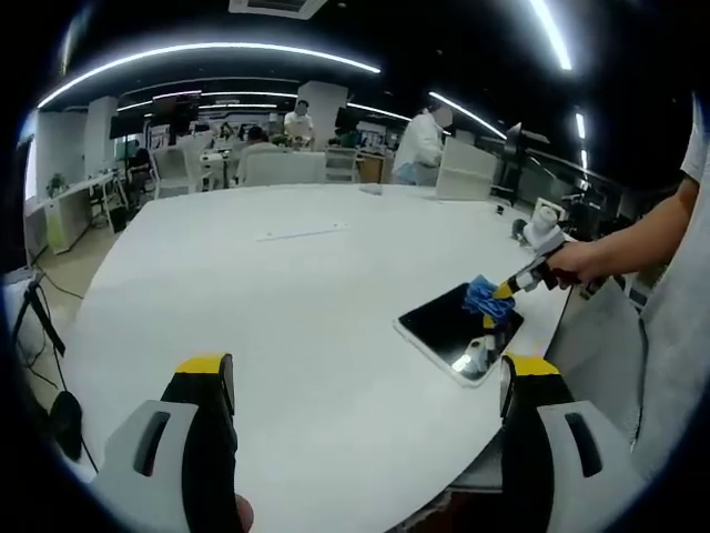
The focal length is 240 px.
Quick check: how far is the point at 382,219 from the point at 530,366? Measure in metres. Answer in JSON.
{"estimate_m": 0.786}
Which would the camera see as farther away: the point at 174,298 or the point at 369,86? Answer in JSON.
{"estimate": "point at 369,86"}
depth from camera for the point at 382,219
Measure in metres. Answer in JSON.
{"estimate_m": 0.840}
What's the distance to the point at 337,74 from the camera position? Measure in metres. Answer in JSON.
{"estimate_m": 4.138}
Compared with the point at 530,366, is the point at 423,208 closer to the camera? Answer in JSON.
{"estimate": false}
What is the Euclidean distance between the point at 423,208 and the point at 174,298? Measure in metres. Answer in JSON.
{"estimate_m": 1.050}
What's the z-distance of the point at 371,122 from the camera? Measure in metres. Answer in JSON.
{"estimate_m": 5.407}
